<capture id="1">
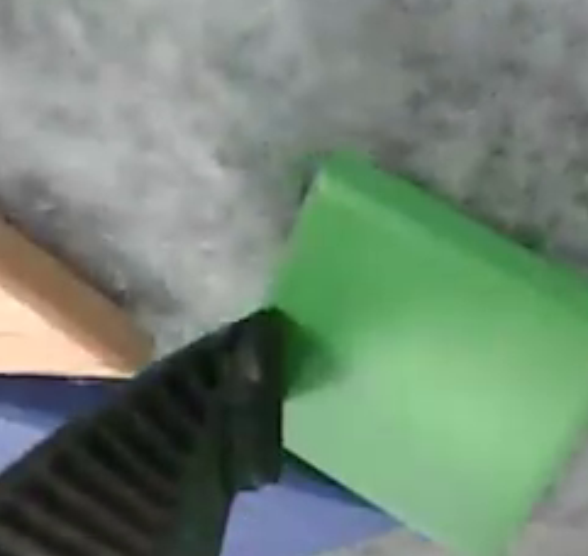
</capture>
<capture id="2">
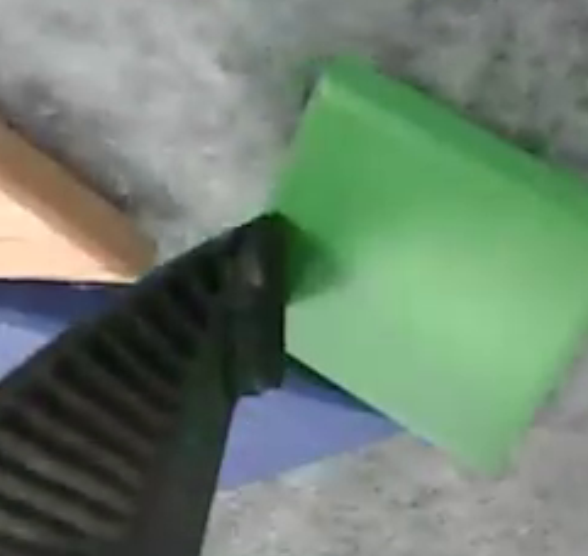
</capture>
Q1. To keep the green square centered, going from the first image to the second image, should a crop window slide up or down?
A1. up

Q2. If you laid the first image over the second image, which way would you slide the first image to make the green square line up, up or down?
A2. up

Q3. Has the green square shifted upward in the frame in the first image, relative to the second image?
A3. no

